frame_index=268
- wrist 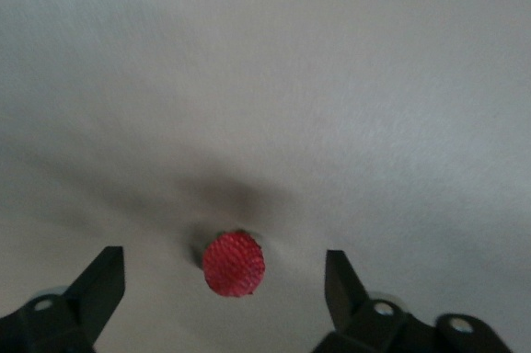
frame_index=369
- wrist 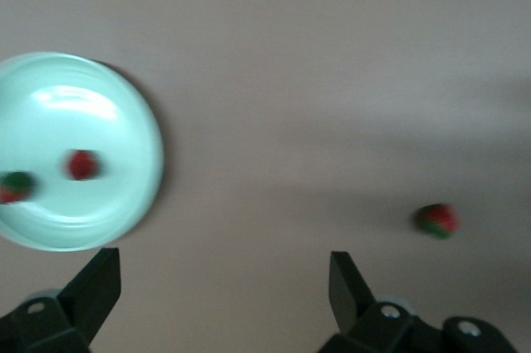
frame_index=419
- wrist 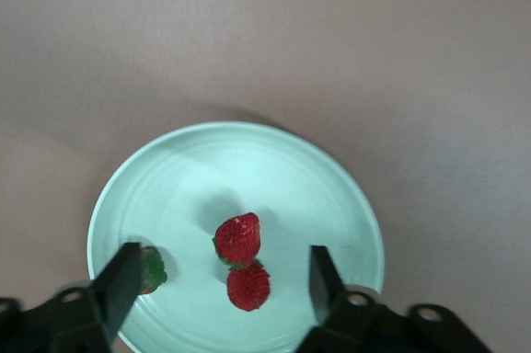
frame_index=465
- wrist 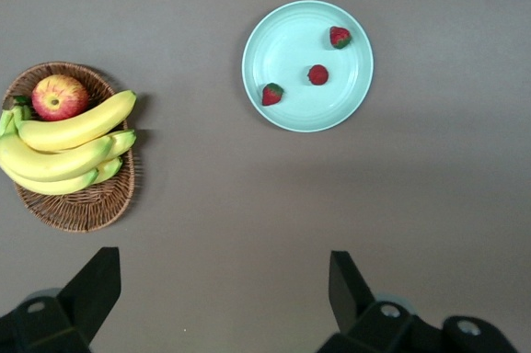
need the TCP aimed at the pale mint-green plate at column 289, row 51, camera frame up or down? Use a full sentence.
Seen from the hand camera, aiming at the pale mint-green plate at column 289, row 51 calls for a shift up.

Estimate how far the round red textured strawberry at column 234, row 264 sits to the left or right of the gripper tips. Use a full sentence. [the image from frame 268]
The horizontal offset in the image from the tool tip to the round red textured strawberry at column 234, row 264 is 0.4 cm to the right.

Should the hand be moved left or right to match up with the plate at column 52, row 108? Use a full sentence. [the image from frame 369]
With respect to the fingers, the plate at column 52, row 108 is located on the left.

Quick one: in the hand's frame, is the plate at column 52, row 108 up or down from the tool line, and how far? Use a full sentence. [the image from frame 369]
Viewed through the wrist-mounted camera, the plate at column 52, row 108 is displaced vertically from the gripper's boresight by 7.3 cm up.

